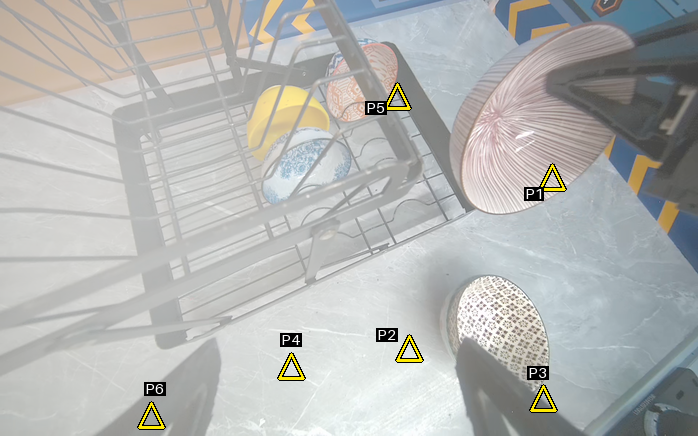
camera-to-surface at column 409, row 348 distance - 323 mm.
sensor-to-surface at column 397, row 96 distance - 429 mm.
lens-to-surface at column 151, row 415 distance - 59 mm.
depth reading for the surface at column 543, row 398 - 325 mm.
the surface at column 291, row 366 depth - 302 mm.
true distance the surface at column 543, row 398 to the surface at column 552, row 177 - 296 mm.
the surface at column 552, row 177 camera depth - 213 mm.
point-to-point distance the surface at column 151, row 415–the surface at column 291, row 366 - 277 mm.
